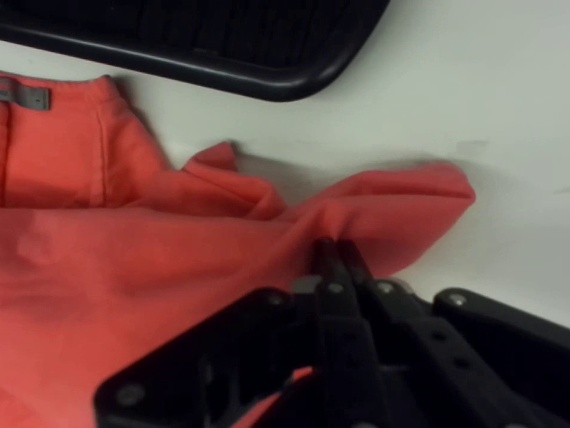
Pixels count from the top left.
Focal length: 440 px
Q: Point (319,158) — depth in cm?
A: 22.3 cm
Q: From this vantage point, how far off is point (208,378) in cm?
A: 9.4 cm
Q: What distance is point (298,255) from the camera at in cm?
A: 17.0 cm
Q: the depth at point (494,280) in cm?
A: 21.1 cm
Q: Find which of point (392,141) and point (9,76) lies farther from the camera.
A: point (9,76)
